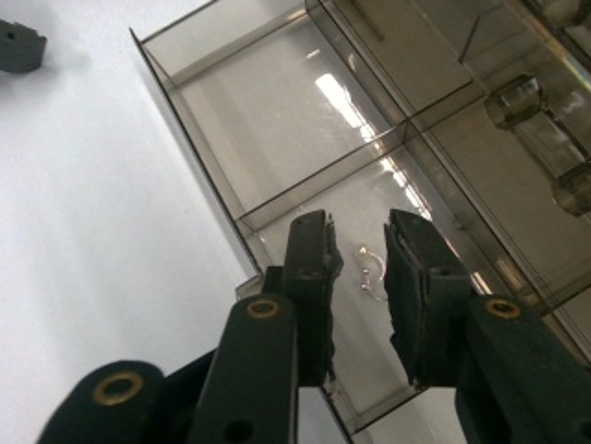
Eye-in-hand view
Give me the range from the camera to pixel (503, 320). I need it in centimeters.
6.0
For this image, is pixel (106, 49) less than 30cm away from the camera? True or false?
True
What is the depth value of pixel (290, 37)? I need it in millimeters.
168
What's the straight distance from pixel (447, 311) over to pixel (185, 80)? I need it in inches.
5.7
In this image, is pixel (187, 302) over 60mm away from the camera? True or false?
True
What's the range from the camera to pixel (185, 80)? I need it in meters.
0.170
